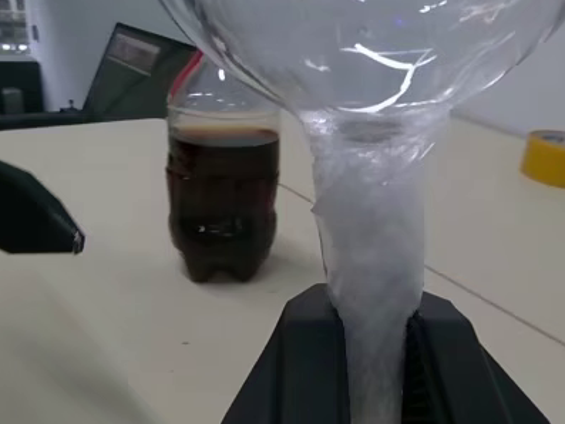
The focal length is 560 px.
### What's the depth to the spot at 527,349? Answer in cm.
Around 28.1 cm.

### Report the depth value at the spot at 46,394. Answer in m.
Around 0.232 m.

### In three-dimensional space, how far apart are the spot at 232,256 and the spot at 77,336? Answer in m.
Around 0.091 m.

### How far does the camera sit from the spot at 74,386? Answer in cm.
Around 23.8 cm.

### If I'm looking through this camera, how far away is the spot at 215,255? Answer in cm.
Around 31.3 cm.

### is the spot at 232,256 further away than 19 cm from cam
Yes.

